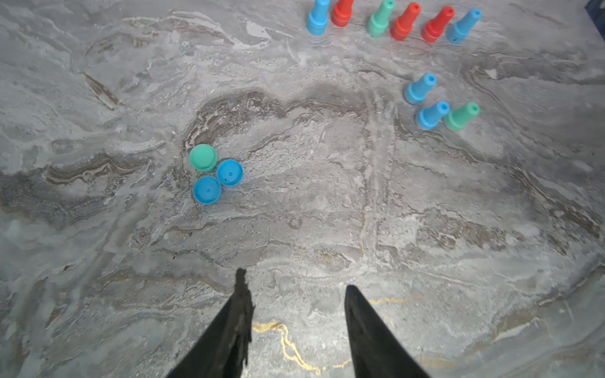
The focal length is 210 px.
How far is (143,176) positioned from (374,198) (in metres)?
0.245

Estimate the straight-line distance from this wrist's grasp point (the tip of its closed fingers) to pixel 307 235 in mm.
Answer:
127

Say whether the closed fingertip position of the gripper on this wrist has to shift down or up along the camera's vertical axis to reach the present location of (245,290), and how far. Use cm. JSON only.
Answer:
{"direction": "down", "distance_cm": 4.9}

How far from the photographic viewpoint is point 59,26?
0.235 meters

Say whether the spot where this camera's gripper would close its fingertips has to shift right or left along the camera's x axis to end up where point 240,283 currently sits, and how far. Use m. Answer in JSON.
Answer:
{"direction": "left", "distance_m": 0.055}

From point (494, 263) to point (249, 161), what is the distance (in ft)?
0.999

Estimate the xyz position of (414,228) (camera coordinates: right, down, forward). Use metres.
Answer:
(0.133, 0.054, 0.242)

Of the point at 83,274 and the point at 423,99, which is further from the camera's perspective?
the point at 423,99

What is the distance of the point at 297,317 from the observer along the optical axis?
0.202 m

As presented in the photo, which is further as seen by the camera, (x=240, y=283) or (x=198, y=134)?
(x=198, y=134)

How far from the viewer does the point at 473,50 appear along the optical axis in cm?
32.9

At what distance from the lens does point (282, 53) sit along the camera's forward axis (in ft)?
0.895

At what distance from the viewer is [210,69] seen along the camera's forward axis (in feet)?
0.824

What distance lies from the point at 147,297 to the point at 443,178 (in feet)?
1.109

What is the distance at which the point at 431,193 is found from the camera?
0.842 feet

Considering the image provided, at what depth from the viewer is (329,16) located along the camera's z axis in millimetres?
301

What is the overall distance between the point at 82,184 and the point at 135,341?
0.142 m

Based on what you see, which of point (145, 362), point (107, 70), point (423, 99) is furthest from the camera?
point (423, 99)

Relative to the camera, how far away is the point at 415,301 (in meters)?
0.223

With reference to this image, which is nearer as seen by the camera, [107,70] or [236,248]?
[236,248]

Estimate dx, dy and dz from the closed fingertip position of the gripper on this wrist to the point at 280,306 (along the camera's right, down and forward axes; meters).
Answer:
(-0.017, 0.064, 0.106)

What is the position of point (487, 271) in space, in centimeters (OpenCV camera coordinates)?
(21.9, 10.1, 24.4)

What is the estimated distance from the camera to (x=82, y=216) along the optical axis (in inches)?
7.62

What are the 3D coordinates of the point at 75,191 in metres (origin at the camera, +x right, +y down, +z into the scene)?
(-0.208, 0.012, 0.198)

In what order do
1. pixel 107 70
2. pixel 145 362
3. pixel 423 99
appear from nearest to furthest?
pixel 145 362 → pixel 107 70 → pixel 423 99

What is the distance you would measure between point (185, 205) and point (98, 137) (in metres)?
0.110
